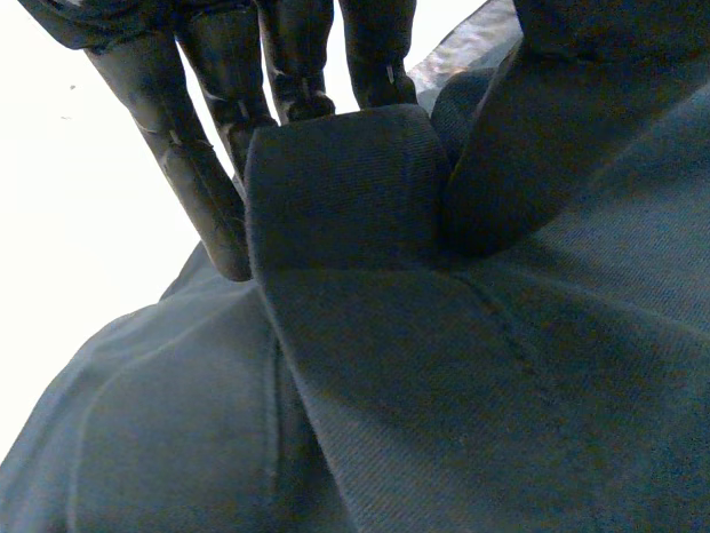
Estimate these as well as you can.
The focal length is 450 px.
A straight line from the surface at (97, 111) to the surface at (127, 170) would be 3in long.
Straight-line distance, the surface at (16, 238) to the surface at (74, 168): 4in.
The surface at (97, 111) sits 22in from the camera.
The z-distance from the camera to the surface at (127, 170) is 23in.
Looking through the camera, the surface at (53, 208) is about 21in away.
